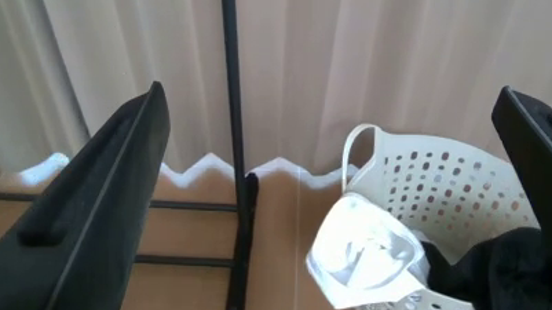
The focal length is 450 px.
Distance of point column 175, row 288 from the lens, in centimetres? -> It's roughly 108.4 centimetres from the lens.
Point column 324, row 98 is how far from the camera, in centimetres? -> Looks like 108.8 centimetres.
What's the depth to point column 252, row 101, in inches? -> I'd estimate 44.3 inches.
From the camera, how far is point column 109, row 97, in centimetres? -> Depth: 113.3 centimetres.
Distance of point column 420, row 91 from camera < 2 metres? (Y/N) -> Y
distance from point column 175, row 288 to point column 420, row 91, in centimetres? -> Somewhere around 75.4 centimetres.
